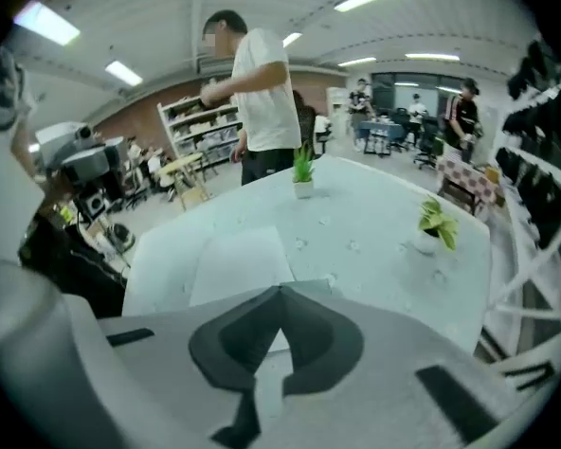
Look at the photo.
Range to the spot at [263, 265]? 22.6 cm
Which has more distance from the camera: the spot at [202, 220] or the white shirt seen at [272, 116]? the white shirt seen at [272, 116]
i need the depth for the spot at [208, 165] 342.4 cm
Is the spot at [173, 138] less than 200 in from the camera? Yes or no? yes
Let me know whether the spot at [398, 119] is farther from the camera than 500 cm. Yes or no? no
